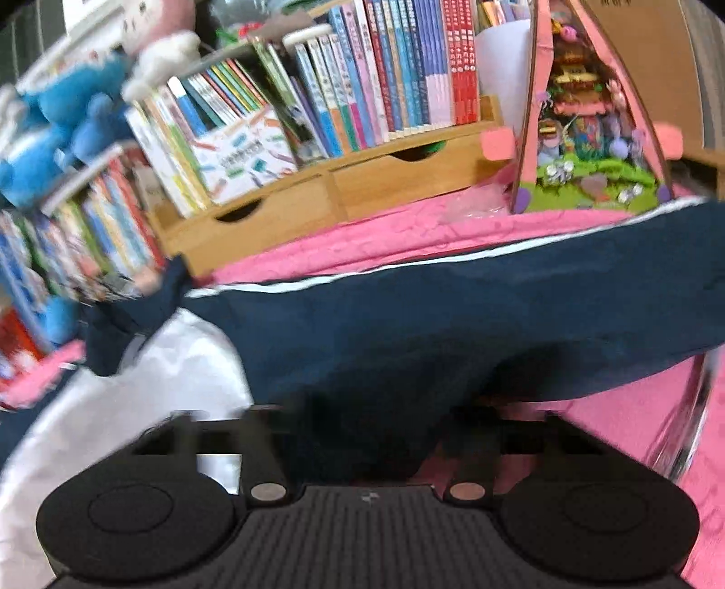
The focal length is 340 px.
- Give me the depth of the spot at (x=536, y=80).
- 21.3 cm
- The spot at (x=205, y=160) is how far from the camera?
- 35.2 cm
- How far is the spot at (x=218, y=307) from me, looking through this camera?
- 27.2 cm
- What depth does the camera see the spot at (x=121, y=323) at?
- 34.0 cm
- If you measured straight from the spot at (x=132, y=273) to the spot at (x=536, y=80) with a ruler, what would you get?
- 57.7 cm
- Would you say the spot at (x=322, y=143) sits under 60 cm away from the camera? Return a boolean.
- True
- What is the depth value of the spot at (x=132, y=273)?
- 43.8 cm
